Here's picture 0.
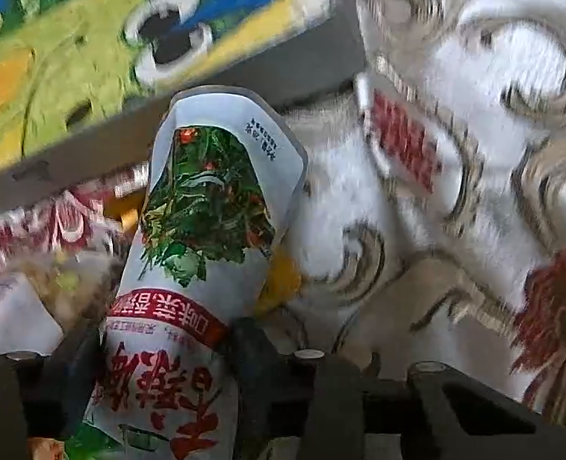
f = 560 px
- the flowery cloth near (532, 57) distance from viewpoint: 21.8 cm.
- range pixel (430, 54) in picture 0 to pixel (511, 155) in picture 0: 7.1 cm.
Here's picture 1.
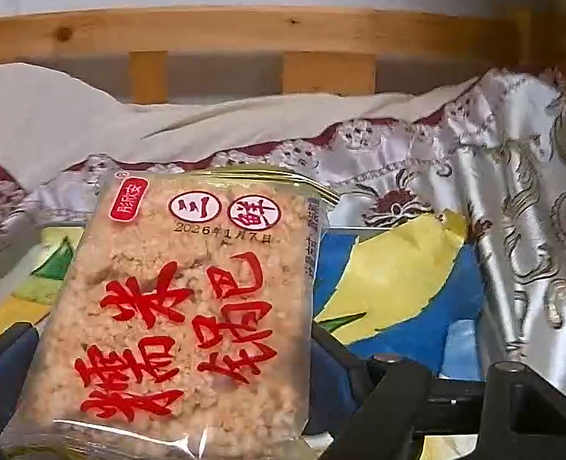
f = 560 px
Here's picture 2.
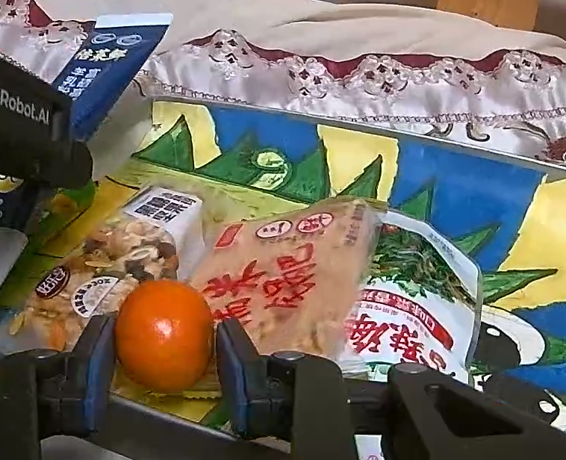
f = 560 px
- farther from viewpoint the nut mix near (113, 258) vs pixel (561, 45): Pixel (561, 45).
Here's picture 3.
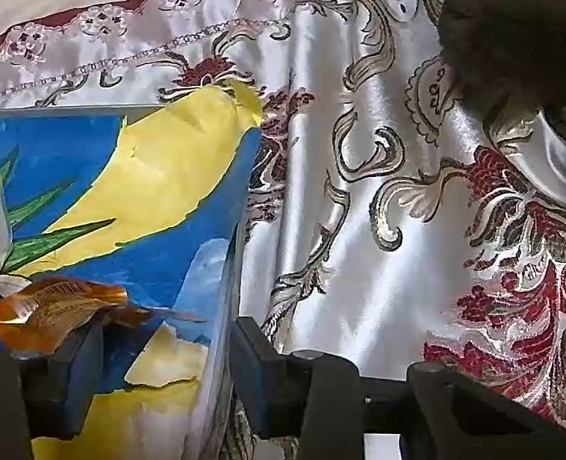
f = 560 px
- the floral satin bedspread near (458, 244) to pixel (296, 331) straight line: 8.0 cm.
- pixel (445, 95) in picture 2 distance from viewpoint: 45.0 cm.
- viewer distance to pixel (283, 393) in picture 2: 10.2 cm.
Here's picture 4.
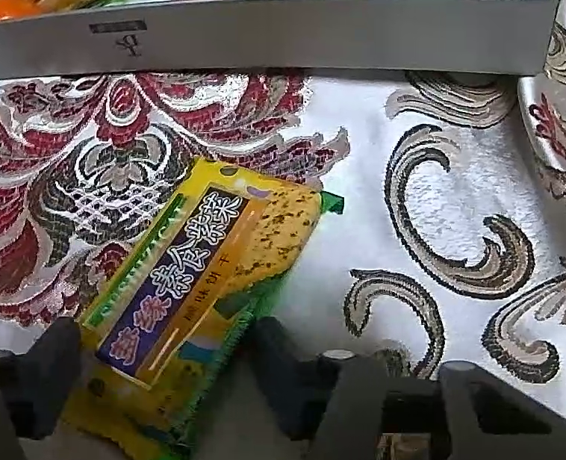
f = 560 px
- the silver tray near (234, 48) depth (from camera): 20.7 cm.
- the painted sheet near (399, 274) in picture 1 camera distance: 41.5 cm.
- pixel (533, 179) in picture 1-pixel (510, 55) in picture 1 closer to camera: Pixel (533, 179) in picture 1.
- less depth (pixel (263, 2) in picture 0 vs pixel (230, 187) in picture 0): Pixel (230, 187) in picture 0.
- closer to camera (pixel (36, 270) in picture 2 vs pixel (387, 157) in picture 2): Pixel (36, 270) in picture 2.
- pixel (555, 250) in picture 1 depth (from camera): 41.0 cm.
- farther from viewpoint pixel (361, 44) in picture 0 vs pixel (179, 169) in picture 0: Pixel (361, 44) in picture 0.
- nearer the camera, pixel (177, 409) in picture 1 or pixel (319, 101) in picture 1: Pixel (177, 409) in picture 1.
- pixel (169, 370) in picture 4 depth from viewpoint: 15.3 cm.
